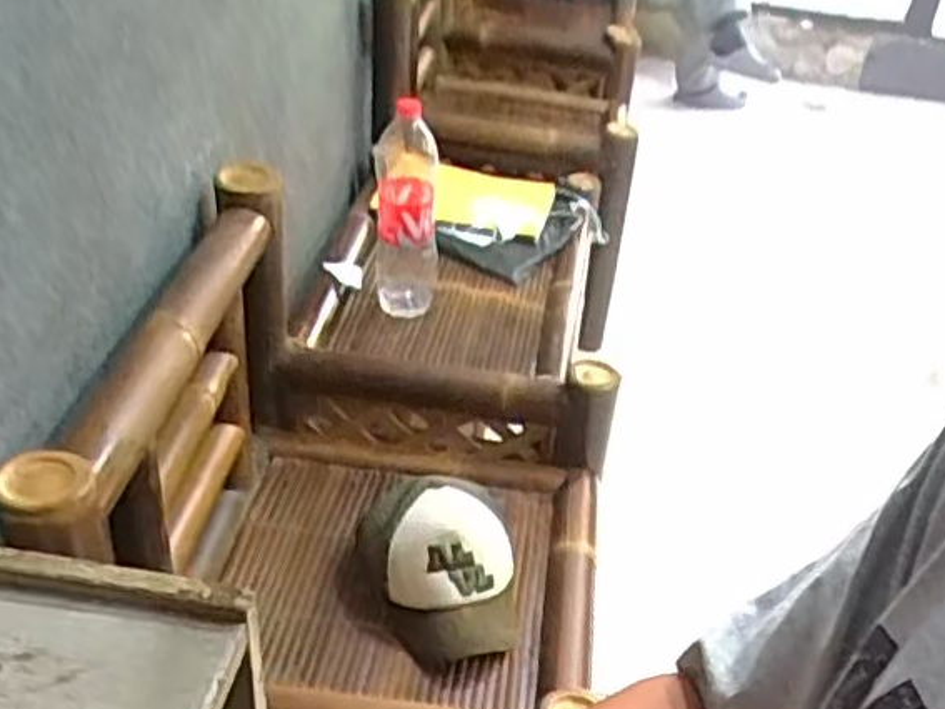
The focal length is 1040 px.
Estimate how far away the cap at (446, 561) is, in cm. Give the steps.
Endpoints: (435, 476), (435, 667)
Real size ≈ 22.4 cm
Size in pixels = 667 − 476 = 191 px
Distance from the camera = focal length × real size / size in pixels = 1040 × 22.4 / 191 = 122.0 cm
